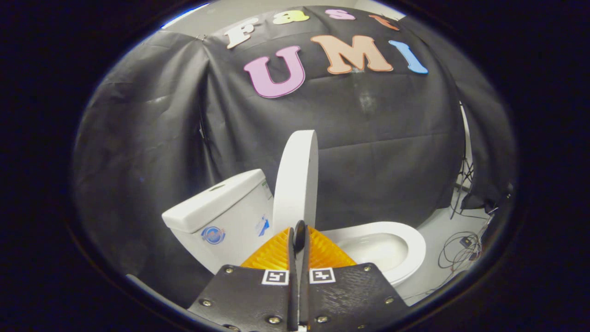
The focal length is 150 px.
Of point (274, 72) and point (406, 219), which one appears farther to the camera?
point (406, 219)

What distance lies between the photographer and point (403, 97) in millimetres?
503

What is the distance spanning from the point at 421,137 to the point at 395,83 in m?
0.324

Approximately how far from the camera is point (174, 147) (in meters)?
0.441

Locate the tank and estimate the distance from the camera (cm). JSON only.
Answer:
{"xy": [221, 212], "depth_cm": 25.5}

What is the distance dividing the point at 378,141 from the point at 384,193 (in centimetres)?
29.2

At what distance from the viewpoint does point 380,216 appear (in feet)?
2.297

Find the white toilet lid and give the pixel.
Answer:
(296, 178)

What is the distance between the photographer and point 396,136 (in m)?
0.571

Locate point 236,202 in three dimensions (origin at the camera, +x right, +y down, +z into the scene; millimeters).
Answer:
(-138, 78, 309)

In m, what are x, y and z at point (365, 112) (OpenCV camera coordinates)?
(0.296, -0.304, 0.576)

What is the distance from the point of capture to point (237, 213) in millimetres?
300

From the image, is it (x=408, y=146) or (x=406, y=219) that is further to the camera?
(x=406, y=219)

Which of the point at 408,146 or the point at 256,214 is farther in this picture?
the point at 408,146

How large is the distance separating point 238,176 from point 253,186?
94 mm

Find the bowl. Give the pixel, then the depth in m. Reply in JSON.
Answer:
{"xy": [392, 246], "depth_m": 0.359}

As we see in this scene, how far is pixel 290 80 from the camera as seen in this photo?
0.592m

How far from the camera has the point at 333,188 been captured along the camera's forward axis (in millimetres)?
714

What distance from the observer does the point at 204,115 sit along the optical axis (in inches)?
22.58

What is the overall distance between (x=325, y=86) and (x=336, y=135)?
0.269 meters
